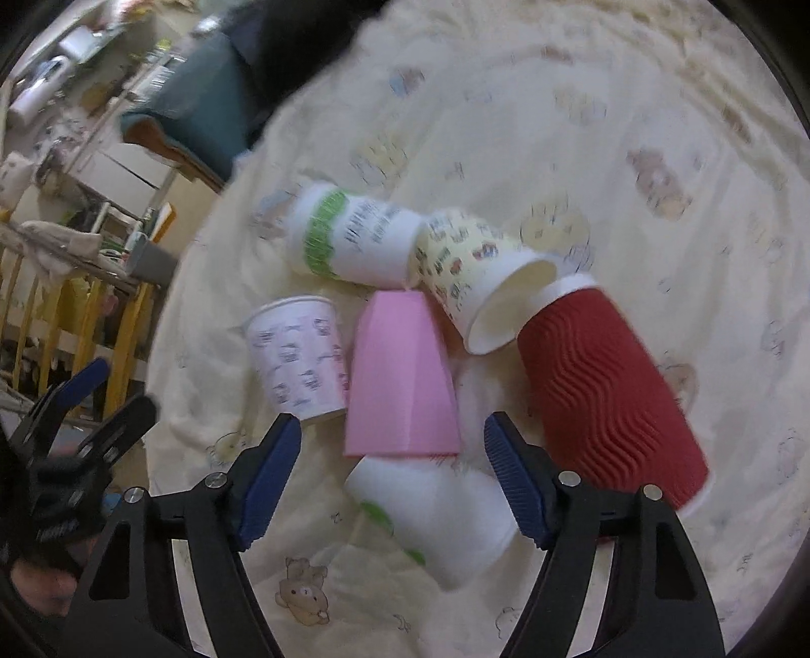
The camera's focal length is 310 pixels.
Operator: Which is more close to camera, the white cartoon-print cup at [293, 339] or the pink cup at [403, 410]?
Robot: the pink cup
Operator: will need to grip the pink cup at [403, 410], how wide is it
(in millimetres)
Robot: 53 mm
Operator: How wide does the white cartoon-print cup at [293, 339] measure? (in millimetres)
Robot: 56 mm
